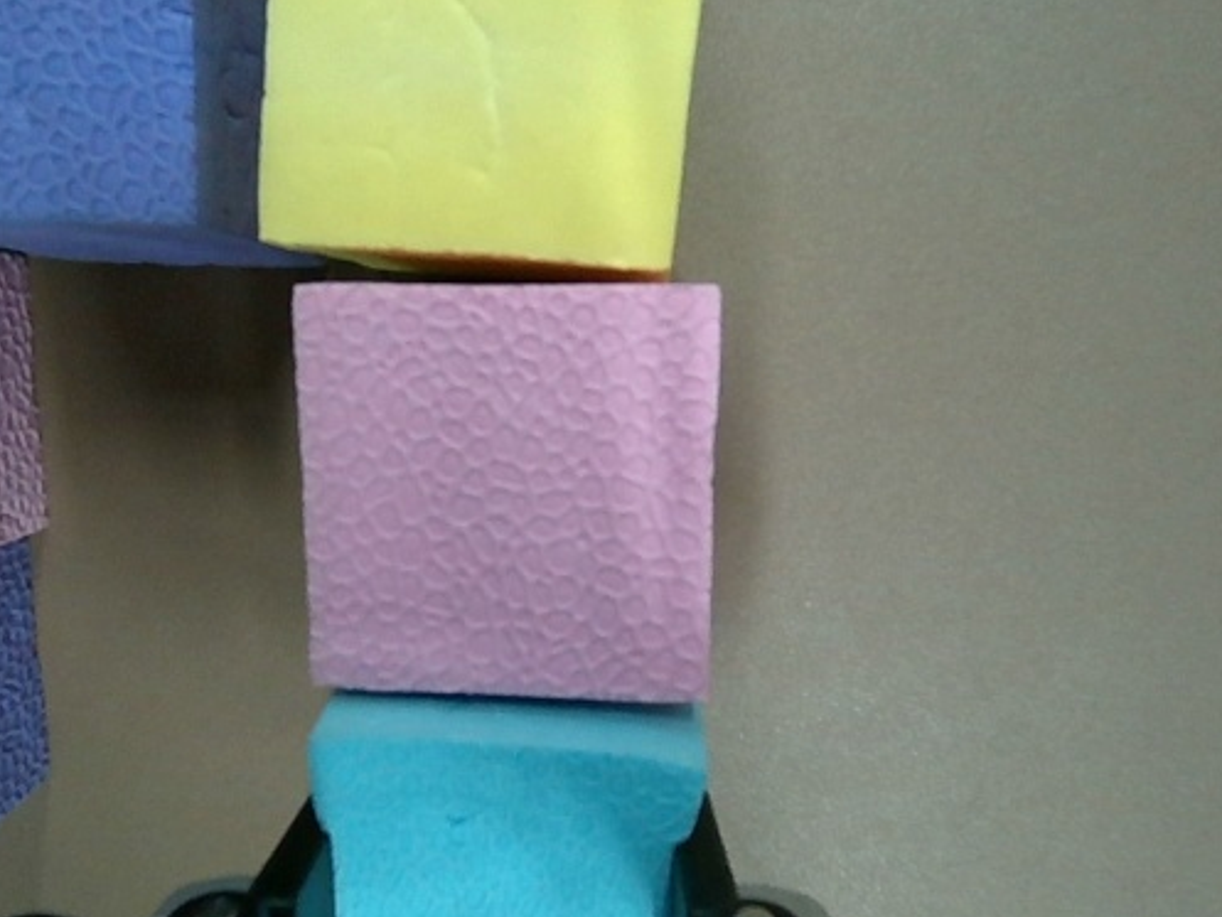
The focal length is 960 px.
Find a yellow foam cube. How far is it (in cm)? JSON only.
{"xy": [483, 65], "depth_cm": 12.8}
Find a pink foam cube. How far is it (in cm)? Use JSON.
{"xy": [505, 441], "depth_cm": 13.2}
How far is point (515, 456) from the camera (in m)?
0.133
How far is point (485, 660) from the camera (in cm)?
13.6
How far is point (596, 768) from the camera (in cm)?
13.2
